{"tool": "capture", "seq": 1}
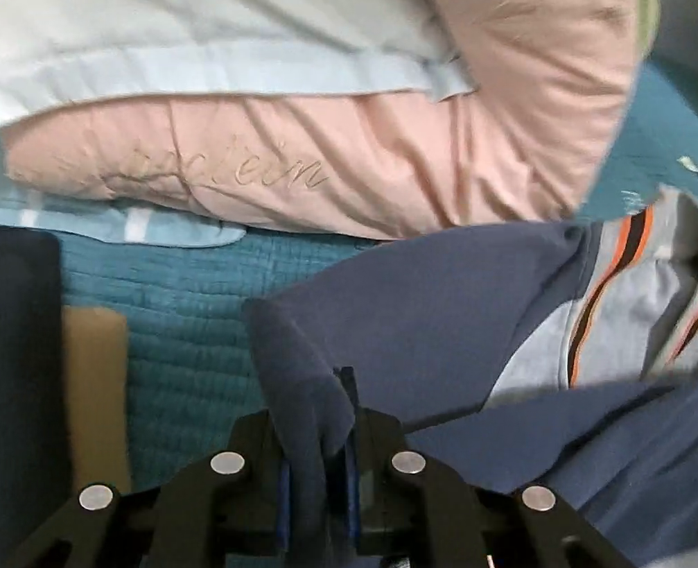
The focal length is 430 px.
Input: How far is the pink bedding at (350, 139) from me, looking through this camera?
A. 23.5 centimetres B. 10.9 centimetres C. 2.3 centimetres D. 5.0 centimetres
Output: A
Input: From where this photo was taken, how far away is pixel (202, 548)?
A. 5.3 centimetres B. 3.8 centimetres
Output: A
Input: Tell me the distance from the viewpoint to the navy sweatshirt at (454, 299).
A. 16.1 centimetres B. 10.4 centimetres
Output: A
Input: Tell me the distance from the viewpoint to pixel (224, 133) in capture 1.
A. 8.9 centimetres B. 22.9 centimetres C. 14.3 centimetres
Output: B
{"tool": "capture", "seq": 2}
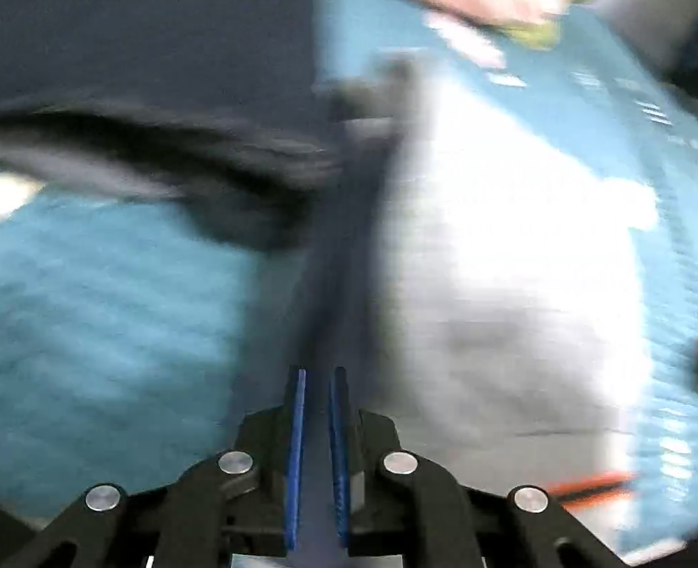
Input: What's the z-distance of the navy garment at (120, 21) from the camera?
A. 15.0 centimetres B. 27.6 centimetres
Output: A
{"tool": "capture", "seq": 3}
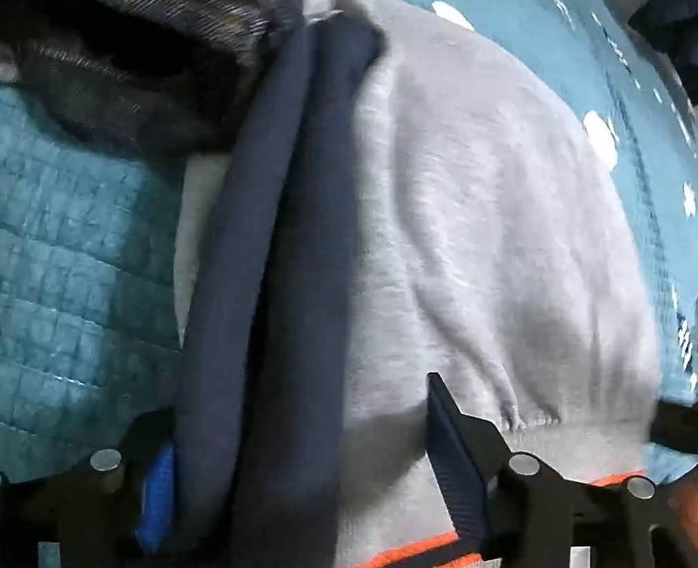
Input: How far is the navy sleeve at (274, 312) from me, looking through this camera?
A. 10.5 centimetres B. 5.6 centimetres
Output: A
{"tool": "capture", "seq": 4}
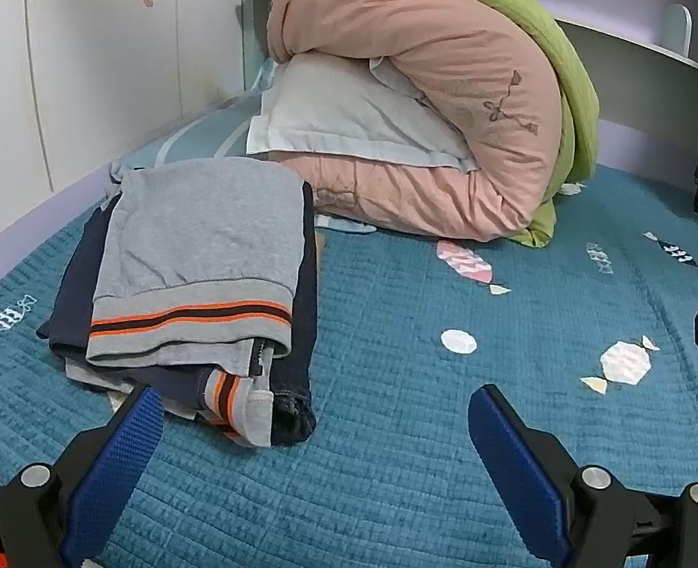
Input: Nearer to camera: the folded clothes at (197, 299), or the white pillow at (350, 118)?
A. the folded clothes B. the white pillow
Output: A
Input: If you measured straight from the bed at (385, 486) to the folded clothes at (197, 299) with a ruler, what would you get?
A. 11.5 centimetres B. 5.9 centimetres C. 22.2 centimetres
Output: C
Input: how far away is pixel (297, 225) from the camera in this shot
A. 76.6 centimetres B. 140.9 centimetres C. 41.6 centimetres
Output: C
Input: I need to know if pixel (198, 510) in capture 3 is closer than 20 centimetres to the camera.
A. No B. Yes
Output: B
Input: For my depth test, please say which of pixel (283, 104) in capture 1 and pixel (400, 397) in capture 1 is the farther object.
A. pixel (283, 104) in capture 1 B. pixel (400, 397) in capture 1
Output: A
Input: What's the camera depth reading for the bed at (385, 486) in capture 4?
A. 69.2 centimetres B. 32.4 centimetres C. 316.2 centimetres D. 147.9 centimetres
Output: B
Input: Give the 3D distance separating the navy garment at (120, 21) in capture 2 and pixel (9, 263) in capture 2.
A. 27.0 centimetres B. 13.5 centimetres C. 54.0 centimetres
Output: B
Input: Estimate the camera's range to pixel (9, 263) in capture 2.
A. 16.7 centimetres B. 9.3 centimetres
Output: A
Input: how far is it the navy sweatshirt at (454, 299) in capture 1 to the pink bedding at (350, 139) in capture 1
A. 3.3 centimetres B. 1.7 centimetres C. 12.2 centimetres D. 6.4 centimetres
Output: C
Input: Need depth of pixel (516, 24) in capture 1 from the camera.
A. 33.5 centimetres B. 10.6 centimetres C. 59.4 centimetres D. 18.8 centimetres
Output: D
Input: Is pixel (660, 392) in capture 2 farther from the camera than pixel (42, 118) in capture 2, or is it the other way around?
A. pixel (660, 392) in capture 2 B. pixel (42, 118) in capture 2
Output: A
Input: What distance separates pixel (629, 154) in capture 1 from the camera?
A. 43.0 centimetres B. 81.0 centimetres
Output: A
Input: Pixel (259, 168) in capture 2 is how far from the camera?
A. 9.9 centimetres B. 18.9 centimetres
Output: B
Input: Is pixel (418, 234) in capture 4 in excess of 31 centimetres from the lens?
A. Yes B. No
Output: A
